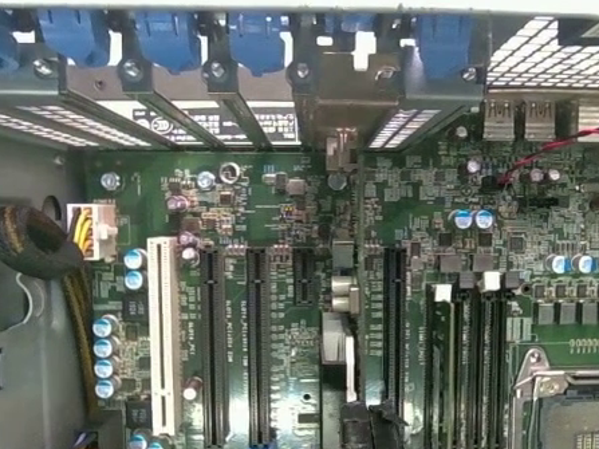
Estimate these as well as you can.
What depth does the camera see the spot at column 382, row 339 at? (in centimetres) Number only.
23.7
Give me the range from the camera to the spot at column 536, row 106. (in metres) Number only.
0.217
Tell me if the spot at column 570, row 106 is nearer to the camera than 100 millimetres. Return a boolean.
False
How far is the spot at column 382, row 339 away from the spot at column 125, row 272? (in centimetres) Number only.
11.9
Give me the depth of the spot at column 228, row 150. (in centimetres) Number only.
24.0
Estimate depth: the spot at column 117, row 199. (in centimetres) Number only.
24.2
